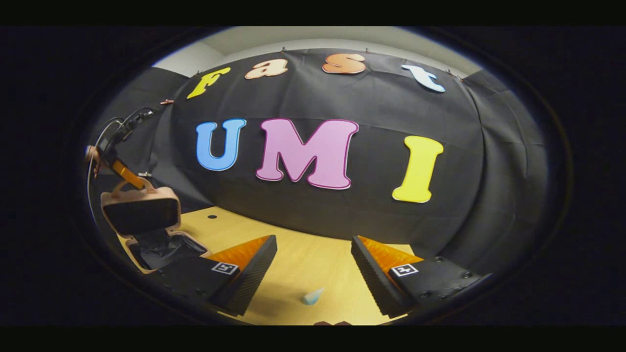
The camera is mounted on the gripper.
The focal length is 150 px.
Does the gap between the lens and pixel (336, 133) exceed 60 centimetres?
nope
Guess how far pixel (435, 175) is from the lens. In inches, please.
The depth is 17.3 inches.
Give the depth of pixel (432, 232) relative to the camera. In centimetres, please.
It's 50.9 centimetres away.
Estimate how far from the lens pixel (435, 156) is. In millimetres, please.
I'd estimate 419 millimetres.
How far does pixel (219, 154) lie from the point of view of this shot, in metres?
Roughly 0.609 metres.
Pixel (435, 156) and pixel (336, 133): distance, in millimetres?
About 427 millimetres apart.
